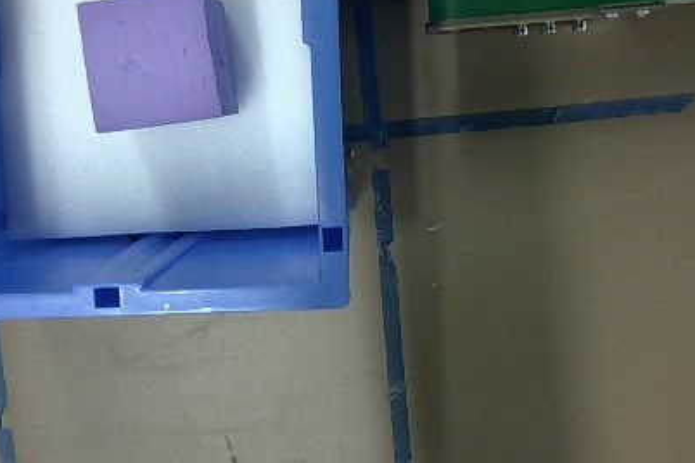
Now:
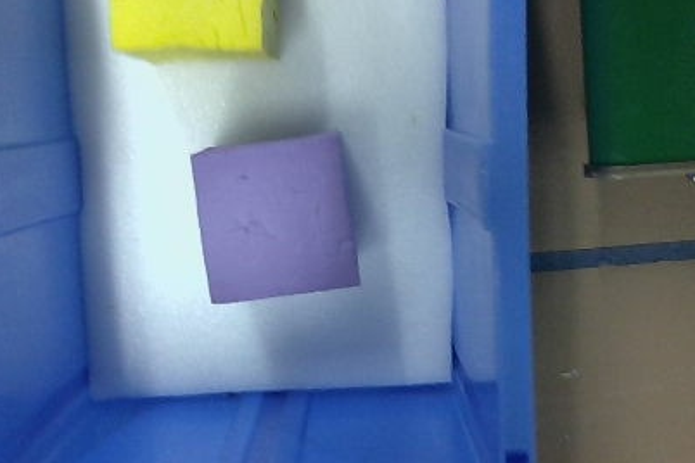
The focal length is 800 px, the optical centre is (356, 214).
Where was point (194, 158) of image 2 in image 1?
[80, 6]
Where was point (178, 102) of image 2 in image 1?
out of view
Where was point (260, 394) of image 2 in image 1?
[157, 235]
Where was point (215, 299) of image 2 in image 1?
[99, 129]
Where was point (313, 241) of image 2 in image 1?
[181, 75]
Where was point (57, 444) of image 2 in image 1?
out of view
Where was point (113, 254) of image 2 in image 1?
[27, 112]
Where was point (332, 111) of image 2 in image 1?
out of view
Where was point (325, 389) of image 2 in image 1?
[216, 234]
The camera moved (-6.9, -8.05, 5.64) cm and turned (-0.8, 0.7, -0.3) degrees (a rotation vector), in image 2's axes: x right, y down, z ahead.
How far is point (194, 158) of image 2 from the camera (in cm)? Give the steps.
In image 1: (80, 6)
Lens distortion: small
Corrected for the turn = (80, 6) rotated by (0.8, -0.7, 0.3) degrees = (69, -8)
Parallax in y = -8 - 158 = -166 px
Pixels from centre = -8 - 214 = -222 px
Depth = (focal length * move down - pixels from centre * move ahead) / parallax = (800 * (-8.05) - (-222) * 5.64) / (-166) = (-6440 - (-1252.08)) / (-166) = -5187.92 / (-166) = 31.3 cm
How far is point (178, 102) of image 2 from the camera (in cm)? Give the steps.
In image 1: out of view, so can't triangulate
Depth: about 36.4 cm
